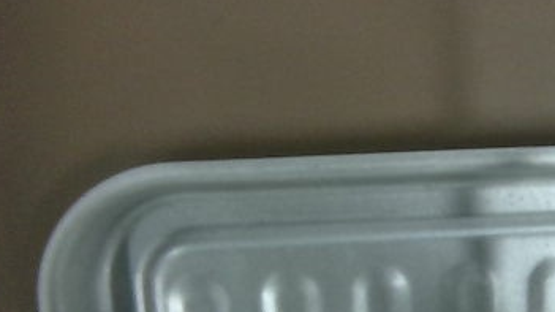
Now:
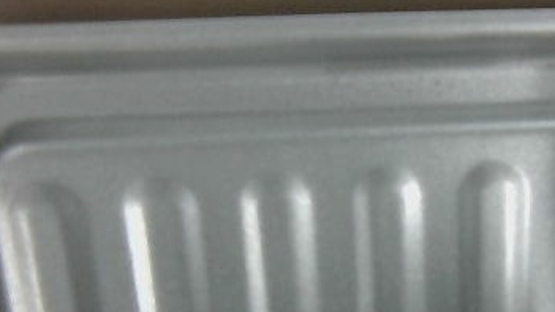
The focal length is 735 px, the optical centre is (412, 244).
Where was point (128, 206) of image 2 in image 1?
[265, 294]
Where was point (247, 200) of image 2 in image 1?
[358, 288]
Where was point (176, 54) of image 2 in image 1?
[309, 177]
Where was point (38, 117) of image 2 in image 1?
[198, 224]
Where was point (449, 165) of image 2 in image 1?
[519, 260]
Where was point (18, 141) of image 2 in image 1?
[180, 243]
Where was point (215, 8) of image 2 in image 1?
[338, 139]
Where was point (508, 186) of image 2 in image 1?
out of view
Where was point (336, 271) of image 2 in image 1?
out of view
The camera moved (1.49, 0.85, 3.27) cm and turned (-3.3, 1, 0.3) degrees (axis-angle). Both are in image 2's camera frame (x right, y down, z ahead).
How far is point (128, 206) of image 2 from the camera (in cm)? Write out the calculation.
Match in image 1: (265, 294)
Lens distortion: small
Without the rotation = (265, 294) rotated by (3.3, -1, -0.3) degrees = (252, 252)
Disparity in x = 252 − 128 = 124 px
Pixels from centre = 252 − 412 = -160 px
Depth = (focal length × move right − pixels from centre × move ahead) / disparity = (735 × 1.49 − (-160) × 3.27) / 124 = (1095.15 − (-523.2)) / 124 = 1618.35 / 124 = 13.1 cm
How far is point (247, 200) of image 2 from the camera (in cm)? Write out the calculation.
Match in image 1: (358, 288)
Lens distortion: small
Without the rotation = (358, 288) rotated by (3.3, -1, -0.3) degrees = (345, 246)
Disparity in x = 345 − 247 = 98 px
Pixels from centre = 345 − 412 = -67 px
Depth = (focal length × move right − pixels from centre × move ahead) / disparity = (735 × 1.49 − (-67) × 3.27) / 98 = (1095.15 − (-219.09)) / 98 = 1314.24 / 98 = 13.4 cm
